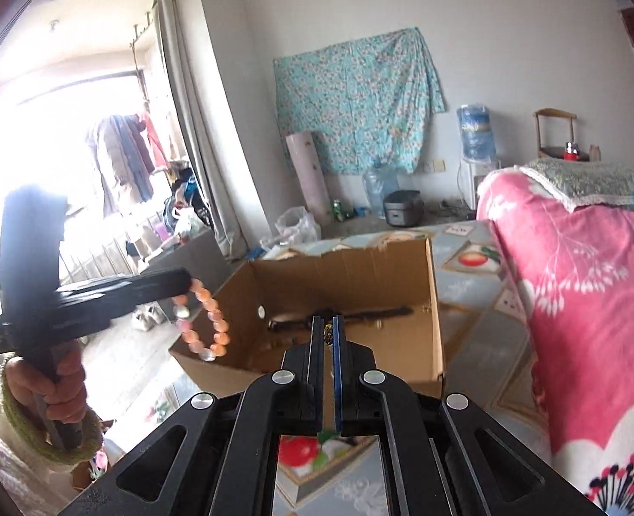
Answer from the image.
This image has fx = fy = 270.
**In this picture, how far from the camera is pixel (141, 156), in feet? A rough figure will do. Don't use digits.**
Six feet.

**Quick one: how much further out is pixel (193, 59) than pixel (308, 381), in feet? A rough figure will do. Don't use digits.**
Four feet.

**Estimate how far the watch near (367, 314) lies from pixel (460, 177) in the physical scene. [feet] A rough figure will do. Don't use digits.**
Six feet.

**ok so pixel (460, 177) and pixel (375, 268), which one is further away from the camera in this shot**
Pixel (460, 177).

**I want to know how far pixel (453, 181) is from the camera. [feet] A rough figure will do. Don't use digits.**
Six feet.

**How far away does pixel (191, 174) sit from the point where this was shot, in feet? A rough figure will do. Don't use digits.**
Six feet.

**Determine the distance from pixel (191, 174) to pixel (193, 59). [feet] A rough figure will do. Don't use digits.**
Three feet.

